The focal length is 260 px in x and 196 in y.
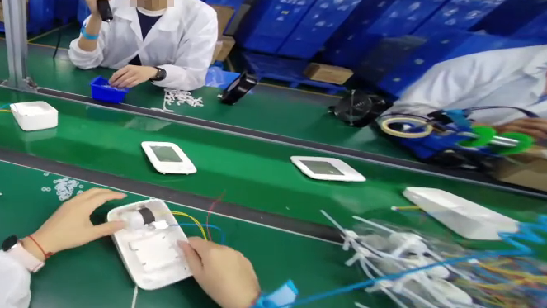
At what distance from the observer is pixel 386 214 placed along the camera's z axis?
30.31 inches

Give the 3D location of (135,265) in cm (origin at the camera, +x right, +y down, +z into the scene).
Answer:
(-15.4, 20.2, 33.8)

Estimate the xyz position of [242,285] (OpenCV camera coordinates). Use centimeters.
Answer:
(-3.1, 19.6, 35.4)

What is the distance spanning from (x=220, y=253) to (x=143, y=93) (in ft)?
2.425

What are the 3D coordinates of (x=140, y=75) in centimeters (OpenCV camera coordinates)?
(-29.9, -28.9, 67.2)

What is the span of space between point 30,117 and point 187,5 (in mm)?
672

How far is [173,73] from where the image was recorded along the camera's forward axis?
793 millimetres

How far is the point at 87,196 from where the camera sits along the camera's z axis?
1.005 feet

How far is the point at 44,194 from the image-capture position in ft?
1.089

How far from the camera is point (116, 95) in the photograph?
0.627m

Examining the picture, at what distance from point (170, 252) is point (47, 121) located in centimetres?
43.1

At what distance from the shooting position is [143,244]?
0.364 m

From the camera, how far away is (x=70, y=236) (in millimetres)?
271

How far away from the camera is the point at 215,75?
5.308 feet

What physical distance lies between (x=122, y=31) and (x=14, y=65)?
1.450 ft

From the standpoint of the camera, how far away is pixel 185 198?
19.14 inches

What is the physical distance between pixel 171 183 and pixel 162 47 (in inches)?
25.92
